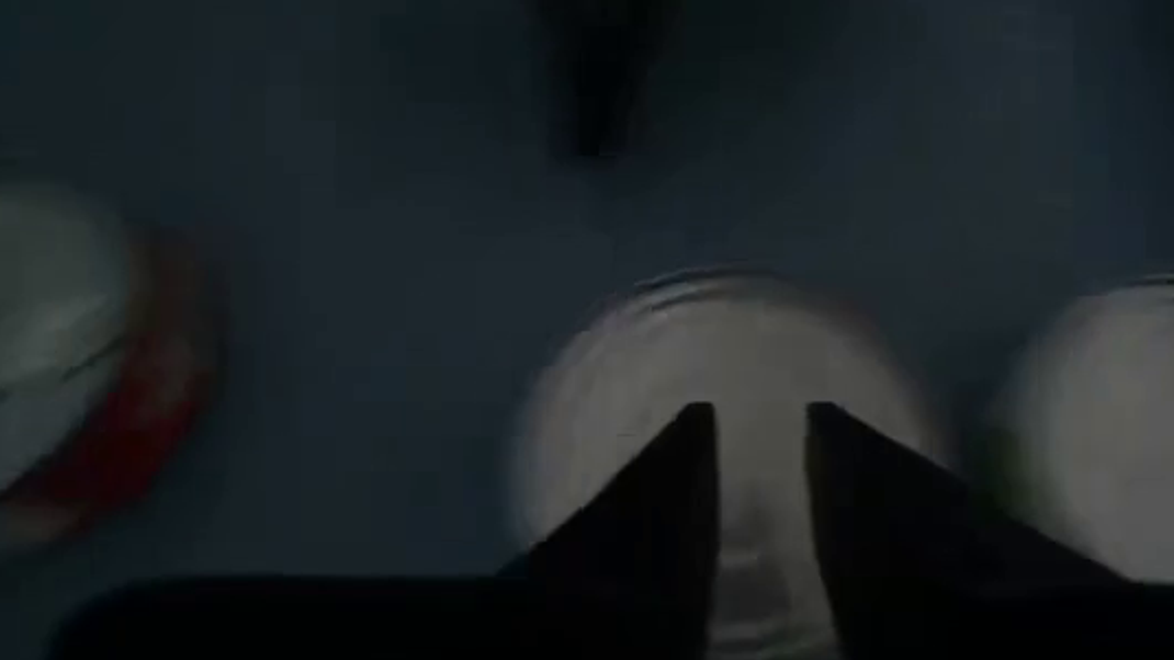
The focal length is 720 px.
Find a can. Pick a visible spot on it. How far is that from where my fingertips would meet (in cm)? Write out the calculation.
Where the fingertips would meet: at (762, 430), depth ~ 10.9 cm
Can: at (99, 319), depth ~ 15.2 cm
Forward = object depth - fingertip depth = 15.2 - 10.9 = 4.3 cm
Right of the fingertips ~ -13.8 cm
Down from the fingertips ~ -1.6 cm
Distance = sqrt(forward**2 + right**2 + down**2) = sqrt(4.3**2 + (-13.8)**2 + (-1.6)**2) = 14.5 cm
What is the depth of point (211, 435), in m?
0.174
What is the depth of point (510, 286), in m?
0.193
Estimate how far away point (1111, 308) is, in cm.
16.3
